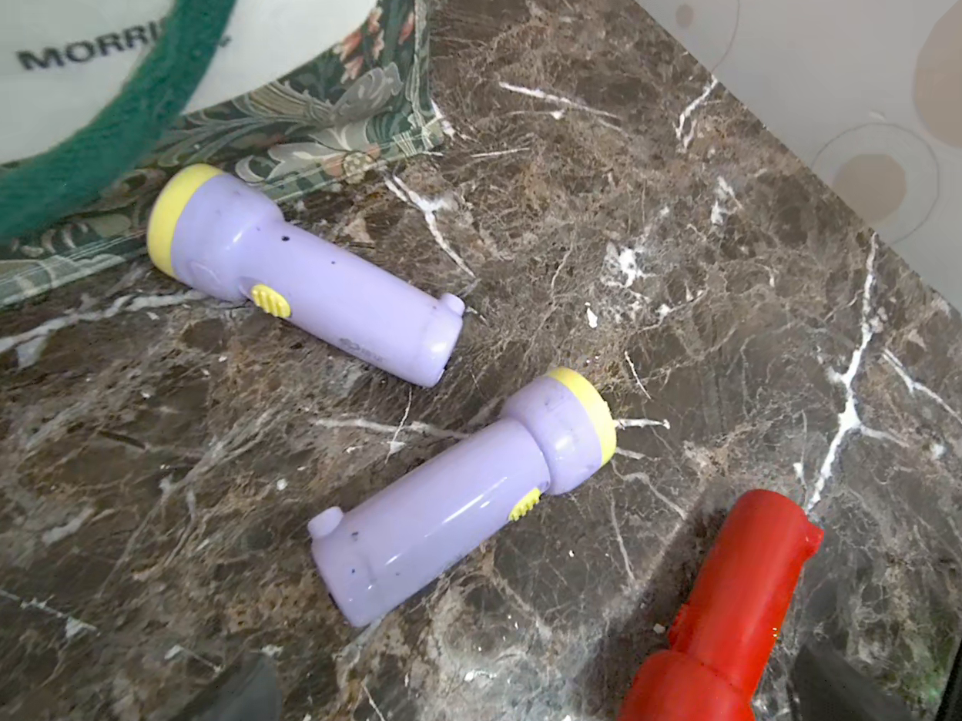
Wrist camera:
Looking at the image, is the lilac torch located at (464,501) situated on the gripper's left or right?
left
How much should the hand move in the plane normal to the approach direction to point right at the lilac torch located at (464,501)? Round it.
3 centimeters to the left, then 3 centimeters down
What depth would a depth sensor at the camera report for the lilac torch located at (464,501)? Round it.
19 centimeters
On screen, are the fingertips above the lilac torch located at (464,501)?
no
